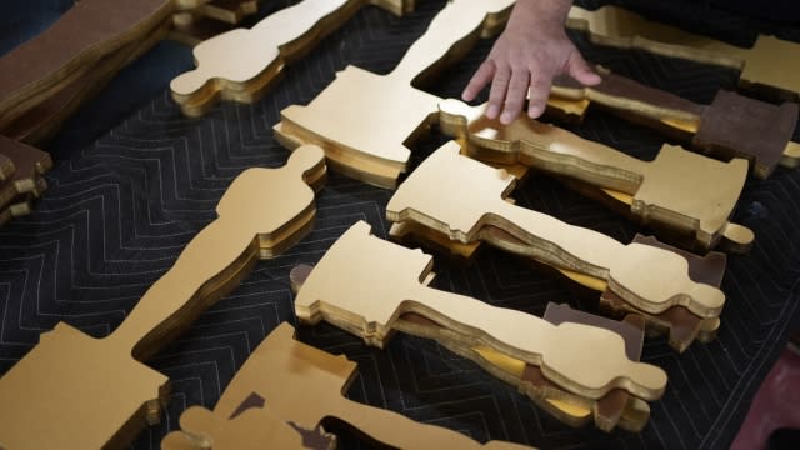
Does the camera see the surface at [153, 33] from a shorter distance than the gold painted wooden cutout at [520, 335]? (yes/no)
no
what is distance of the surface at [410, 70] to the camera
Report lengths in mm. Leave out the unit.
1988
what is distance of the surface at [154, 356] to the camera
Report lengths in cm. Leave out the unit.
169.7
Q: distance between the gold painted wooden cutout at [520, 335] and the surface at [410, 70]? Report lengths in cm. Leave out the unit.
53.4
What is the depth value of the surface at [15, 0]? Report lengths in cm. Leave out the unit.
218.6
